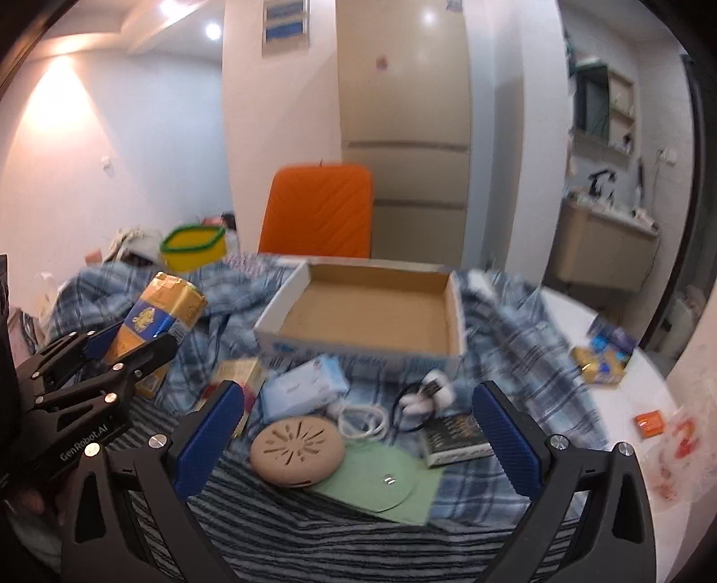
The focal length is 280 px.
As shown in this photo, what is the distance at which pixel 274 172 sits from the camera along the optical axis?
1.551 m

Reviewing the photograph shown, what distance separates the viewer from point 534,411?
22.4 cm

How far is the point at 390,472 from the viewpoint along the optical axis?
0.610 feet

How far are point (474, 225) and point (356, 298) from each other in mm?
1418

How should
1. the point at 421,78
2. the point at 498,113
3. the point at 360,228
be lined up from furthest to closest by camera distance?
the point at 498,113
the point at 421,78
the point at 360,228

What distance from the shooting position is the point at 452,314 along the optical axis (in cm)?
35.3

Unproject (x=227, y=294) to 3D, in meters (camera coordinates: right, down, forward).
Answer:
(-0.207, -0.013, 0.401)

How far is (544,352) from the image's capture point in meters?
0.261

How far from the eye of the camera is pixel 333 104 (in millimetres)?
1269

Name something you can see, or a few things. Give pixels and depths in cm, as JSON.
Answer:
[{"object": "round tan disc", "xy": [298, 453], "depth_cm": 19.1}, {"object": "pale blue tissue pack", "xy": [305, 388], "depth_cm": 24.0}, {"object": "dark small box", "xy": [457, 437], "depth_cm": 19.9}, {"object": "open cardboard box", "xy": [372, 314], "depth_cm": 39.1}, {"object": "green card", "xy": [386, 485], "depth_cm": 17.5}, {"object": "orange chair", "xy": [318, 211], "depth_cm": 72.9}]

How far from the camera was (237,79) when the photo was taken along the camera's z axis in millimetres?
1203

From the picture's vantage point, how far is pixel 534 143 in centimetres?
84.6

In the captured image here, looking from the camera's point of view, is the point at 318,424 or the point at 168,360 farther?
the point at 318,424

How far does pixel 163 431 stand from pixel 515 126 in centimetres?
147.5

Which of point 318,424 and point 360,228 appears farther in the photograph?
point 360,228

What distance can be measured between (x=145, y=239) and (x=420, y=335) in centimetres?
59.2

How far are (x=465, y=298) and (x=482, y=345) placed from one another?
9.8cm

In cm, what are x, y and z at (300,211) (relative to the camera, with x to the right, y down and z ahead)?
(-16.7, -26.3, 75.2)
